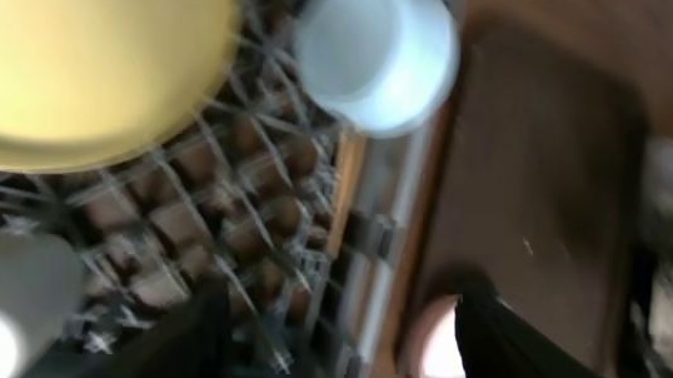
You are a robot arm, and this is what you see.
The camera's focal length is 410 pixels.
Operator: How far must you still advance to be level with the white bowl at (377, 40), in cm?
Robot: 20 centimeters.
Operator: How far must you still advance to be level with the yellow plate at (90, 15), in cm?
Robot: 16 centimeters.
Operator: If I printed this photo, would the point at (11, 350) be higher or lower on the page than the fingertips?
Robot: Lower.
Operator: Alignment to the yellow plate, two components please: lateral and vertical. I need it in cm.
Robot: Left 14 centimeters, up 5 centimeters.
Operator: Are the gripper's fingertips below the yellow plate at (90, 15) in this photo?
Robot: Yes.
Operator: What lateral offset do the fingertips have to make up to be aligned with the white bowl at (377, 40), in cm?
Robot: Right 2 centimeters.
